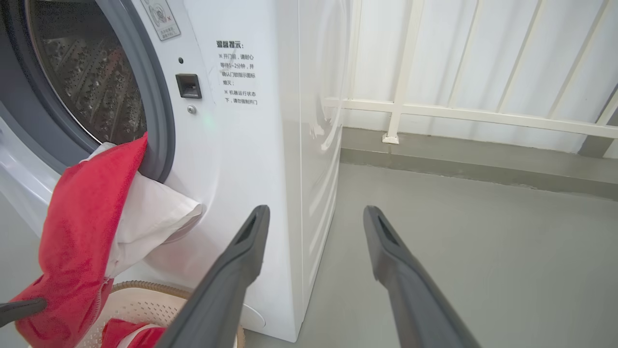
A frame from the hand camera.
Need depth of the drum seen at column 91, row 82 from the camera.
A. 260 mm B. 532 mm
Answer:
B
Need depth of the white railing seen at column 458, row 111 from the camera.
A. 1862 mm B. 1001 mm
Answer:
B
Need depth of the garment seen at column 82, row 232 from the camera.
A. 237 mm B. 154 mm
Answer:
A
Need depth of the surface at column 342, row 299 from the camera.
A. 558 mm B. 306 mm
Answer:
A
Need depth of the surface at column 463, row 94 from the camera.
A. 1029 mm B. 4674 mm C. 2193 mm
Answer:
A
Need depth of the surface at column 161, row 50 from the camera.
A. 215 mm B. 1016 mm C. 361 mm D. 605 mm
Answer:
A
